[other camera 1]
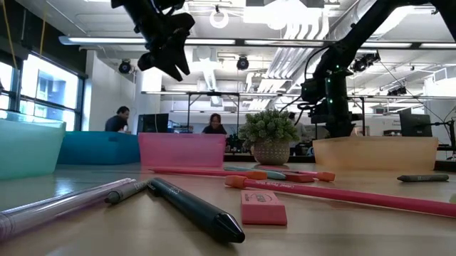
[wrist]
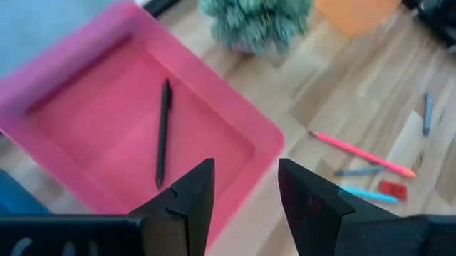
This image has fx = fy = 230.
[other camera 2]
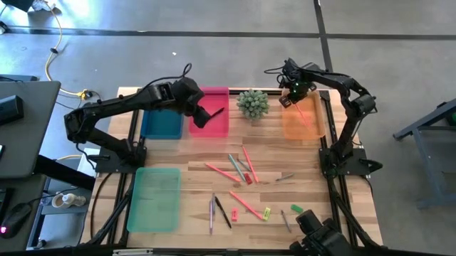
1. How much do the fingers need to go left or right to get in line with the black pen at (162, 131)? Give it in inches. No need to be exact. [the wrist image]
left: 4 in
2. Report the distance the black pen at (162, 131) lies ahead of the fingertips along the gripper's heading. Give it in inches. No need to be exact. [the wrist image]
7 in
